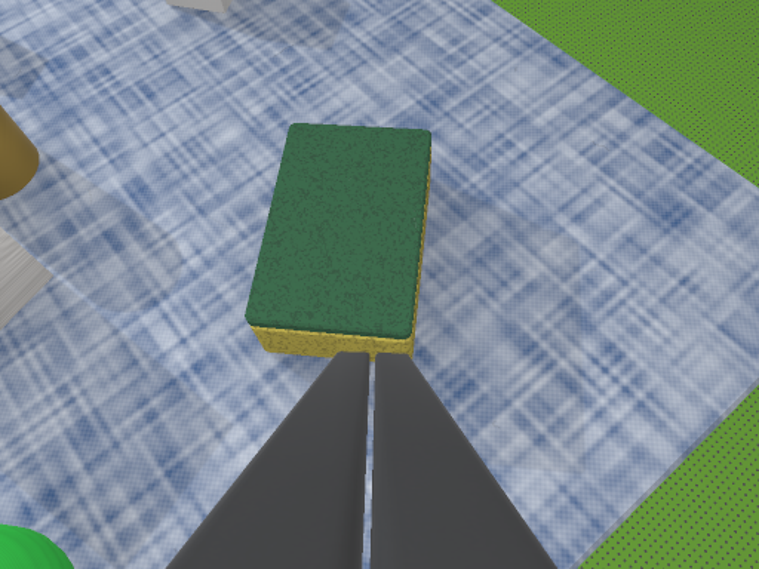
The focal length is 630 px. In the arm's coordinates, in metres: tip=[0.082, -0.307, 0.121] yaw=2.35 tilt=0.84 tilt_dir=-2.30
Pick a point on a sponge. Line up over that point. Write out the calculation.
Sponge: at (343, 242)
Going straight down, the gripper lands at: (394, 478)
Error right in the image ≈ -0.020 m
Error up in the image ≈ 0.084 m
Image right, in the arm's axes = (cos(yaw), sin(yaw)) = (cos(2.35), sin(2.35)) = (-0.703, 0.711)
Image up, in the arm's axes = (-sin(yaw), cos(yaw)) = (-0.711, -0.703)
Move = error right × image right + error up × image up = -0.020 × (-0.703, 0.711) + 0.084 × (-0.711, -0.703) = (-0.046, -0.073) m
Target = tip + move = (0.082, -0.307) + (-0.046, -0.073) = (0.036, -0.380) m
Distance to move = √((-0.046)² + (-0.073)²) = 0.086 m
Lined up already (within 0.02 m)? 0.086 ≥ 0.02, so no
